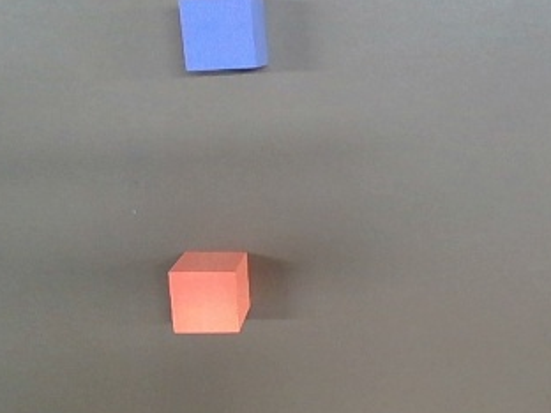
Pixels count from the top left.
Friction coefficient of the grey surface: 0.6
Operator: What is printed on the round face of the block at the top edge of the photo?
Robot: Its face is square and plain, not round or printed.
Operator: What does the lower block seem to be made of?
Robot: Possibly painted wood or plastic
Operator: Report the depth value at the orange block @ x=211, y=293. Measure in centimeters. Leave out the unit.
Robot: 64.6
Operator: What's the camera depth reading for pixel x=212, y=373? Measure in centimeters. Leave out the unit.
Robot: 73.3
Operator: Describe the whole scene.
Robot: Two plain blocks, one blue and one orange-red, rest on a flat grey surface. The blue one is cut off by the top edge of the photo, while the orange-red one sits fully in view below it. The rest of the surface is empty apart from soft shadows.
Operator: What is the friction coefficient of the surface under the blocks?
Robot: 0.6
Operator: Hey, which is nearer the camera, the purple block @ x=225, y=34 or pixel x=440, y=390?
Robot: purple block @ x=225, y=34
